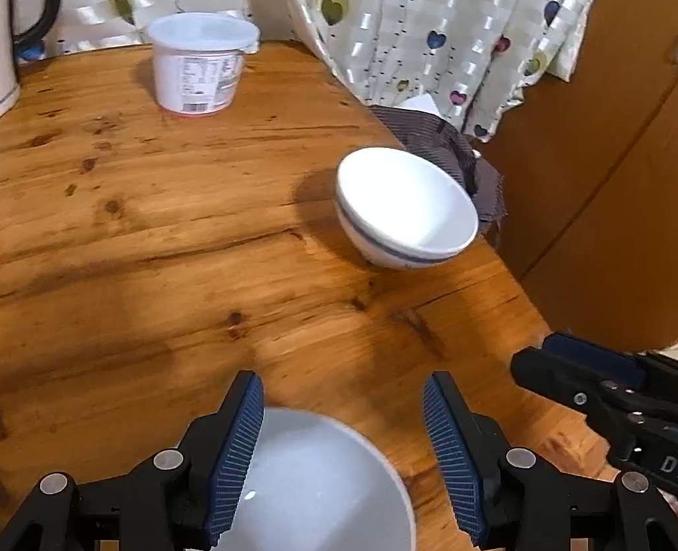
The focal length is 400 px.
What is the depth value of the surface at x=278, y=289? Give it in inches. Roughly is fine.

About 11 inches.

What is the depth value of the surface at x=421, y=51? Give it in inches. Roughly is fine.

About 32 inches.

What is the depth value of the surface at x=156, y=222? Give it in inches. Roughly is fine.

About 11 inches.

What is the depth value of the surface at x=373, y=408? Give it in inches. Roughly is fine.

About 10 inches.

What is the depth value of the surface at x=121, y=383? Give it in inches. Roughly is fine.

About 8 inches.

What is the depth value of the surface at x=436, y=48? Give it in inches. Roughly is fine.

About 32 inches.

